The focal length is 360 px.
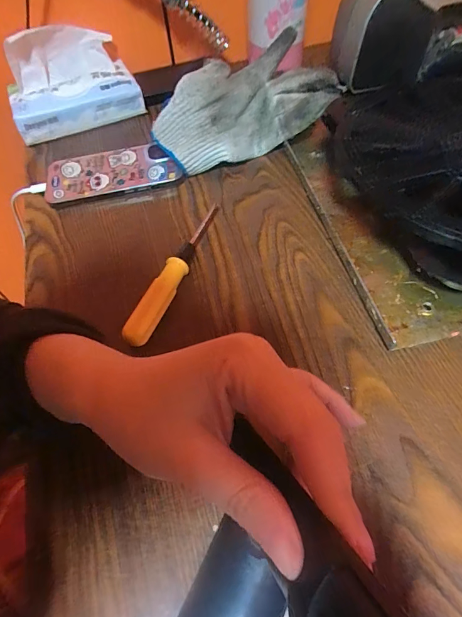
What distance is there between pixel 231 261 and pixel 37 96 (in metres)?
0.294

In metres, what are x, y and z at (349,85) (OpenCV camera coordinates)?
(0.133, -0.248, 0.405)

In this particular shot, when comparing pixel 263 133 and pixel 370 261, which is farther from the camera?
pixel 263 133

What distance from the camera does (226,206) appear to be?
0.356 meters

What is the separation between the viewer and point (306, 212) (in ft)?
1.115

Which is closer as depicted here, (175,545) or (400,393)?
(175,545)

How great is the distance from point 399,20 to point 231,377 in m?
0.427

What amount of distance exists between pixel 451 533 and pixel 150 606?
0.566 ft

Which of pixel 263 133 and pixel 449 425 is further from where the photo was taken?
pixel 263 133

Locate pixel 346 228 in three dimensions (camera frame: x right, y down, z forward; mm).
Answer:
(103, -72, 325)

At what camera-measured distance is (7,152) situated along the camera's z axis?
443 mm

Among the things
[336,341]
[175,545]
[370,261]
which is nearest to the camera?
[175,545]

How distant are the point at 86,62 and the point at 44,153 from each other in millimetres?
119

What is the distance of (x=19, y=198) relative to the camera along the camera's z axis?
0.384m

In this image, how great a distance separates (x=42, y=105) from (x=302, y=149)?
0.944 ft

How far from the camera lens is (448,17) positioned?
14.33 inches

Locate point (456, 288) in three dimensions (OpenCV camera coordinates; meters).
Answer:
(0.175, -0.015, 0.283)

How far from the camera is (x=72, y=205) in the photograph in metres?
0.374

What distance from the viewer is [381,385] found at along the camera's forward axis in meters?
0.255

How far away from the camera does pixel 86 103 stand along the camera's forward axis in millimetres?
402

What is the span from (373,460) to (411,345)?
0.088 m

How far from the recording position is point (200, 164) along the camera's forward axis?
14.61 inches

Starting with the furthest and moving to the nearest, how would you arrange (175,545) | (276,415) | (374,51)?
1. (374,51)
2. (175,545)
3. (276,415)
